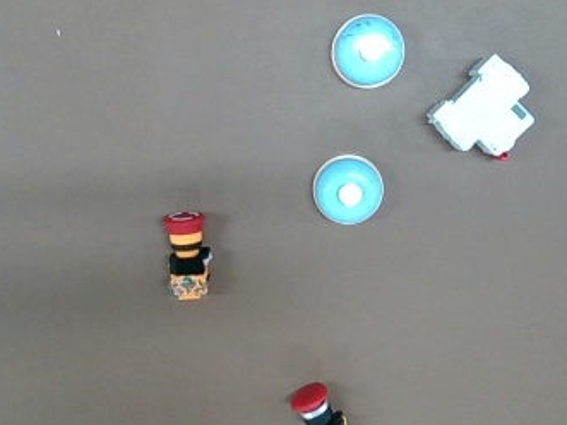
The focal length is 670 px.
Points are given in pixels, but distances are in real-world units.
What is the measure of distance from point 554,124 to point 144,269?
401 mm

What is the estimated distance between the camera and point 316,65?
59.8 cm

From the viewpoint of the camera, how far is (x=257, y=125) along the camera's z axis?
60.8cm

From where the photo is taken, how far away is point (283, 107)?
0.60 metres

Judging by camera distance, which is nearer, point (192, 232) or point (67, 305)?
point (192, 232)

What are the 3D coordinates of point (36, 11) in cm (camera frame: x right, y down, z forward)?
(-22.3, -18.2, 59.5)

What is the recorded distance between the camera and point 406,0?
587 millimetres

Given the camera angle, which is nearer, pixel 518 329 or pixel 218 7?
pixel 218 7

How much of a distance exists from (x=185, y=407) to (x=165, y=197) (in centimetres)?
20.8

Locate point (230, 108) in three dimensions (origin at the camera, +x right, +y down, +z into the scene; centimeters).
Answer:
(-4.9, -9.4, 60.6)

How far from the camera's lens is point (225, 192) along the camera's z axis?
618mm

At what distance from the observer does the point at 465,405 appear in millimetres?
644

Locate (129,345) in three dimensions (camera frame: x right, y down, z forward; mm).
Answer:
(-150, 129, 642)

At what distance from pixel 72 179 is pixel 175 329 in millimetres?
173

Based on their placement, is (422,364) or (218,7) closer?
(218,7)

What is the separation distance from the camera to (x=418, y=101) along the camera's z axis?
23.65 inches

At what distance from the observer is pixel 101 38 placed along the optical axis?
23.54 inches

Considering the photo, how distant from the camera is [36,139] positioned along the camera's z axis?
0.61 metres

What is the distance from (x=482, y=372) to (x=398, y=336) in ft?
0.29

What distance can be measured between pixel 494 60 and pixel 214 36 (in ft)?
0.80

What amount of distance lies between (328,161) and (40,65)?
0.28m
